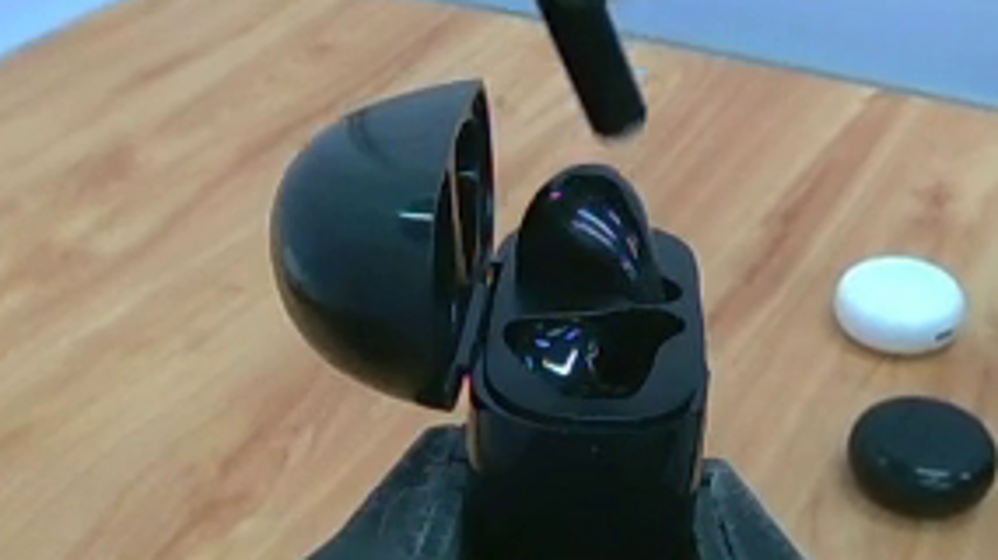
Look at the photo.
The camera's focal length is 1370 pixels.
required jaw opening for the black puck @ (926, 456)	2 in.
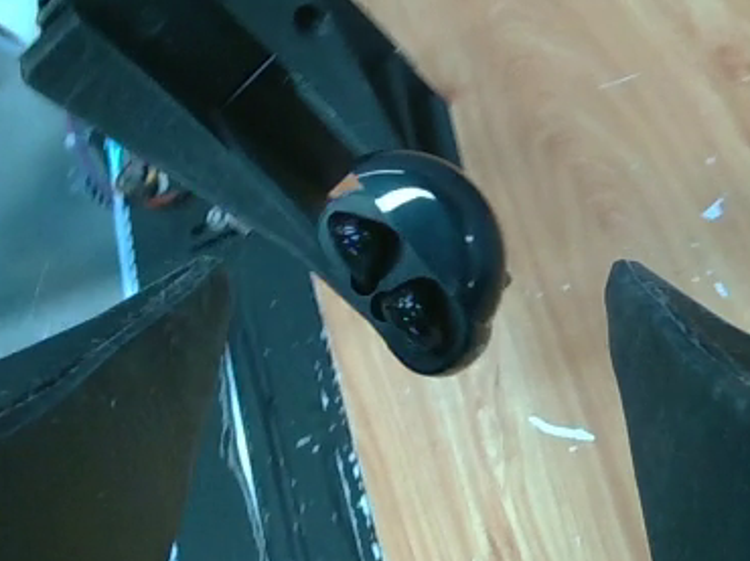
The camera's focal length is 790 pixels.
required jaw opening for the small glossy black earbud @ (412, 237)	2 in.
